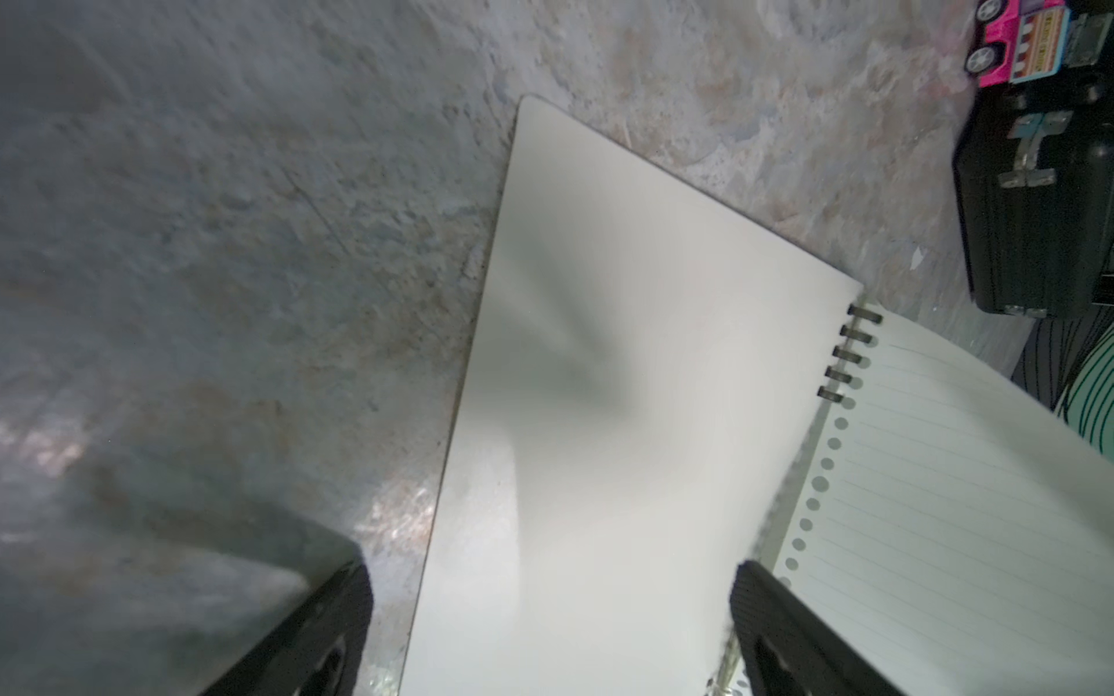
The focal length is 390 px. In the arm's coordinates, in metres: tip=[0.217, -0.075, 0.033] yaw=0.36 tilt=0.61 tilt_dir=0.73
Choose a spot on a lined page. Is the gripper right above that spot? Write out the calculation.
Lined page: at (946, 554)
Going straight down, the gripper lands at: (501, 516)
Gap right in the picture ≈ 0.198 m
Gap up in the picture ≈ -0.059 m
Picture right, in the arm's axes = (cos(yaw), sin(yaw)) = (cos(0.36), sin(0.36)) = (0.936, 0.352)
Picture up, in the arm's axes = (-sin(yaw), cos(yaw)) = (-0.352, 0.936)
Move = gap right × picture right + gap up × picture up = 0.198 × (0.936, 0.352) + (-0.059) × (-0.352, 0.936) = (0.206, 0.014) m
Target = tip + move = (0.217, -0.075) + (0.206, 0.014) = (0.423, -0.061) m
Distance to move = √(0.206² + 0.014²) = 0.206 m
Lined up (within 0.02 m)? 0.206 ≥ 0.02, so no
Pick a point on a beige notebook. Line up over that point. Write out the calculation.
Beige notebook: at (659, 325)
Going straight down, the gripper lands at: (501, 516)
Gap right in the picture ≈ 0.062 m
Gap up in the picture ≈ 0.047 m
Picture right, in the arm's axes = (cos(yaw), sin(yaw)) = (cos(0.36), sin(0.36)) = (0.936, 0.352)
Picture up, in the arm's axes = (-sin(yaw), cos(yaw)) = (-0.352, 0.936)
Move = gap right × picture right + gap up × picture up = 0.062 × (0.936, 0.352) + 0.047 × (-0.352, 0.936) = (0.041, 0.066) m
Target = tip + move = (0.217, -0.075) + (0.041, 0.066) = (0.258, -0.009) m
Distance to move = √(0.041² + 0.066²) = 0.078 m
Lined up before the move (within 0.02 m)? 0.078 ≥ 0.02, so no
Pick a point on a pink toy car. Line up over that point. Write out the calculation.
Pink toy car: at (1011, 42)
Going straight down, the gripper lands at: (501, 516)
Gap right in the picture ≈ 0.308 m
Gap up in the picture ≈ 0.175 m
Picture right, in the arm's axes = (cos(yaw), sin(yaw)) = (cos(0.36), sin(0.36)) = (0.936, 0.352)
Picture up, in the arm's axes = (-sin(yaw), cos(yaw)) = (-0.352, 0.936)
Move = gap right × picture right + gap up × picture up = 0.308 × (0.936, 0.352) + 0.175 × (-0.352, 0.936) = (0.227, 0.272) m
Target = tip + move = (0.217, -0.075) + (0.227, 0.272) = (0.444, 0.197) m
Distance to move = √(0.227² + 0.272²) = 0.354 m
Lined up before the move (within 0.02 m)? 0.354 ≥ 0.02, so no
